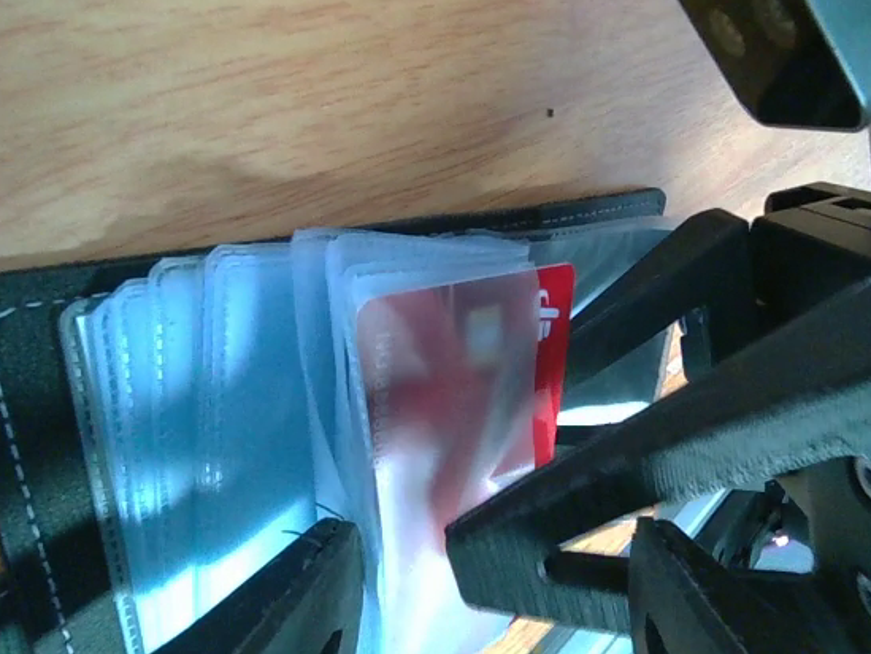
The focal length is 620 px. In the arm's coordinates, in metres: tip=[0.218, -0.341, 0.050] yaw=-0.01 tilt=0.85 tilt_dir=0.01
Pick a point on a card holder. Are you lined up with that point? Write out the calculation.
Card holder: at (40, 478)
Where the gripper would land if lowered vertically: (495, 552)
Offset right in the image ~ -0.045 m
Offset up in the image ~ 0.018 m
Image right, in the arm's axes = (cos(yaw), sin(yaw)) = (cos(-0.01), sin(-0.01)) = (1.000, -0.010)
Image up, in the arm's axes = (-sin(yaw), cos(yaw)) = (0.010, 1.000)
Move = offset right * image right + offset up * image up = -0.045 * (1.000, -0.010) + 0.018 * (0.010, 1.000) = (-0.045, 0.018) m
Target = tip + move = (0.218, -0.341) + (-0.045, 0.018) = (0.173, -0.323) m
Distance to move = sqrt((-0.045)**2 + 0.018**2) = 0.048 m
Lined up (within 0.02 m)? 0.048 >= 0.02, so no
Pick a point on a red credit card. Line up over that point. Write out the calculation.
Red credit card: at (557, 276)
Where the gripper would land if lowered vertically: (495, 552)
Offset right in the image ~ 0.024 m
Offset up in the image ~ 0.036 m
Image right, in the arm's axes = (cos(yaw), sin(yaw)) = (cos(-0.01), sin(-0.01)) = (1.000, -0.010)
Image up, in the arm's axes = (-sin(yaw), cos(yaw)) = (0.010, 1.000)
Move = offset right * image right + offset up * image up = 0.024 * (1.000, -0.010) + 0.036 * (0.010, 1.000) = (0.024, 0.036) m
Target = tip + move = (0.218, -0.341) + (0.024, 0.036) = (0.242, -0.305) m
Distance to move = sqrt(0.024**2 + 0.036**2) = 0.043 m
Lined up already (within 0.02 m)? 0.043 >= 0.02, so no
